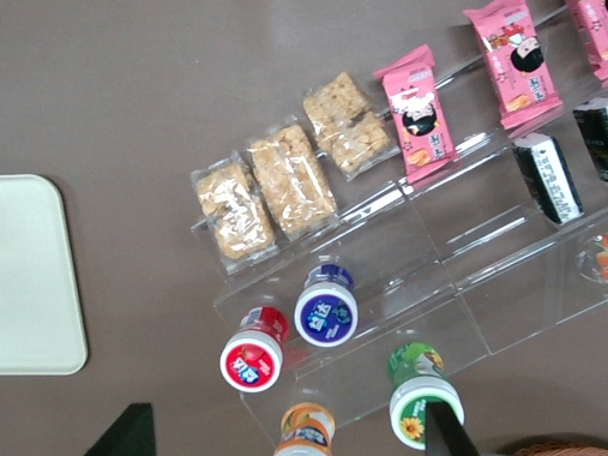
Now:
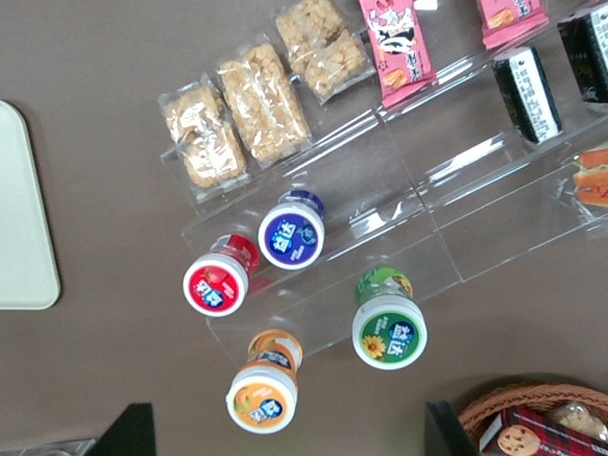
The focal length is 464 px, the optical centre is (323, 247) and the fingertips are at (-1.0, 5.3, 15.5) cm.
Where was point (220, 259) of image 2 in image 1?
[256, 337]
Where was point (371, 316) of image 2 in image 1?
[409, 399]
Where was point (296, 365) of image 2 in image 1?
[330, 439]
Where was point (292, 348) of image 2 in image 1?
[325, 422]
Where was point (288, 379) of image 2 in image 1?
out of view
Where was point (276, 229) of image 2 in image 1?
[312, 310]
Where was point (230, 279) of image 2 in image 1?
[266, 356]
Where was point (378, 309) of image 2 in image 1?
[415, 392]
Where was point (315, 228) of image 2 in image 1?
[350, 308]
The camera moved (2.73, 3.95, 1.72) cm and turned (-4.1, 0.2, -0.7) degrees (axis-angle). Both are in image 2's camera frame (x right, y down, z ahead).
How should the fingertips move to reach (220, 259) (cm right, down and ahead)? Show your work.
Match in image 1: (256, 337)
Lens distortion: small
Corrected for the turn = (256, 337) rotated by (4.1, -0.2, 0.7) degrees = (254, 302)
Shift in y = 302 - 259 = 43 px
Pixels from centre = 302 - 247 = 55 px
Depth = (focal length * move down - pixels from centre * move ahead) / shift = (464 * 3.95 - 55 * 1.72) / 43 = (1832.8 - 94.6) / 43 = 1738.2 / 43 = 40.4 cm
Right of the camera = (x - centre x) * depth / focal length = (220 - 323) * 40.4 / 464 = -9.0 cm
Down from the camera = (y - centre y) * depth / focal length = (259 - 247) * 40.4 / 464 = 1.0 cm
Offset = (right, down, depth) - fingertips = (-9.0, 1.0, 40.4) - (-1.0, 5.3, 15.5) = (-8.0, -4.3, 24.9) cm
Between the fingers? no
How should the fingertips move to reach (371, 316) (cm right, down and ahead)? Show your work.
Match in image 1: (409, 399)
Lens distortion: small
Corrected for the turn = (409, 399) rotated by (4.1, -0.2, 0.7) degrees = (404, 364)
Shift in y = 364 - 316 = 48 px
Pixels from centre = 364 - 247 = 117 px
Depth = (focal length * move down - pixels from centre * move ahead) / shift = (464 * 3.95 - 117 * 1.72) / 48 = (1832.8 - 201.24) / 48 = 1631.56 / 48 = 34.0 cm
Right of the camera = (x - centre x) * depth / focal length = (371 - 323) * 34.0 / 464 = 3.5 cm
Down from the camera = (y - centre y) * depth / focal length = (316 - 247) * 34.0 / 464 = 5.1 cm
Offset = (right, down, depth) - fingertips = (3.5, 5.1, 34.0) - (-1.0, 5.3, 15.5) = (4.5, -0.2, 18.5) cm
Between the fingers? no
